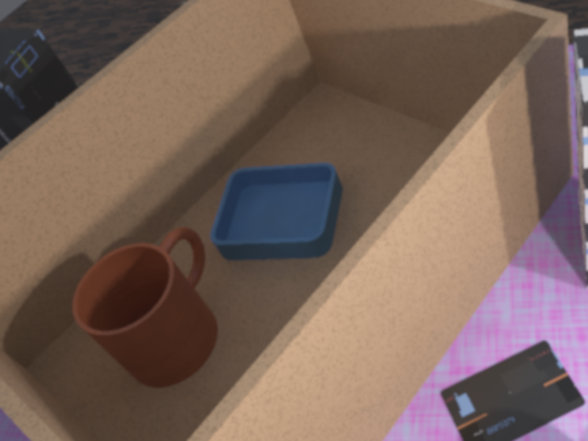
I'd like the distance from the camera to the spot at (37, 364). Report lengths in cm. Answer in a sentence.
The spot at (37, 364) is at a depth of 64.9 centimeters.

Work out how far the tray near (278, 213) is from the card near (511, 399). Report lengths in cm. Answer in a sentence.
Measured point to point, the tray near (278, 213) and the card near (511, 399) are 26.6 centimeters apart.

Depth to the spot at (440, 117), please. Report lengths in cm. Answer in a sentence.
From where the picture was taken, the spot at (440, 117) is about 65.5 centimeters away.

